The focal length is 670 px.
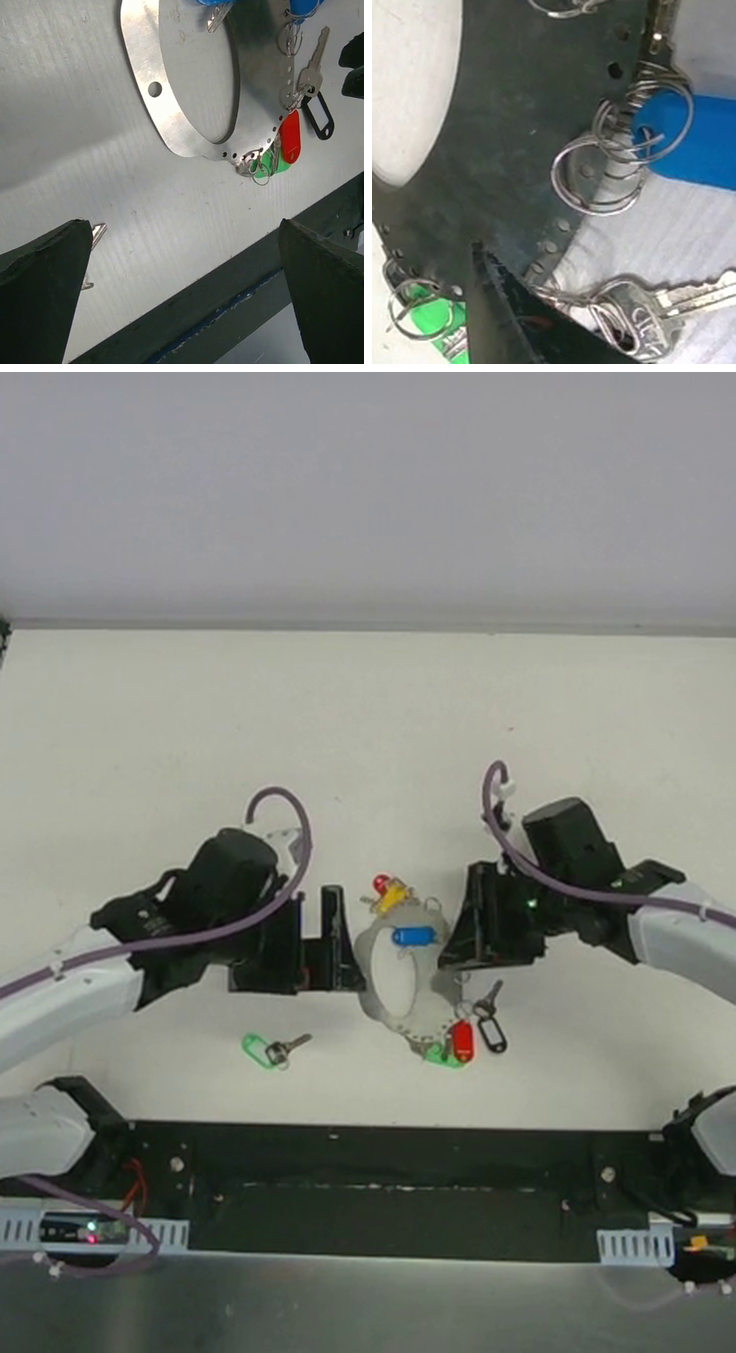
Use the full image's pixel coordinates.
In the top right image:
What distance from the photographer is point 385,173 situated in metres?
0.228

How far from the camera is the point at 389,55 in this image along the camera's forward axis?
207 mm

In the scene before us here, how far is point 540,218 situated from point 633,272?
30 mm

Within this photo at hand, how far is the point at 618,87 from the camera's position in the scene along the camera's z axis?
17.1cm

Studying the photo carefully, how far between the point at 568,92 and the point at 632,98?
17 millimetres

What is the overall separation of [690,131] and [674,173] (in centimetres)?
1.1

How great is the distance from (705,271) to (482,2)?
0.092 m

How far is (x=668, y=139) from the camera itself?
0.552 ft

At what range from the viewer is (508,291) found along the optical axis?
10.9 centimetres

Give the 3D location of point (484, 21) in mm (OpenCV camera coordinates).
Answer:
(-19, -44, 184)

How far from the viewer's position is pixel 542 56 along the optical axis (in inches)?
7.01

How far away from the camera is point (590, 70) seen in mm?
173

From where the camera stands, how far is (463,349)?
241 mm

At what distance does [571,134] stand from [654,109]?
2.5cm

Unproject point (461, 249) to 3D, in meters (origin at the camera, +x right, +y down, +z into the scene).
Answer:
(-0.031, 0.022, 0.219)

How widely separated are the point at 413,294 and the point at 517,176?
7.3cm

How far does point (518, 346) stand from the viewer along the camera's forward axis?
8.8 cm

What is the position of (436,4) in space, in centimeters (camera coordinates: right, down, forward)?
(-3.4, -5.2, 19.2)
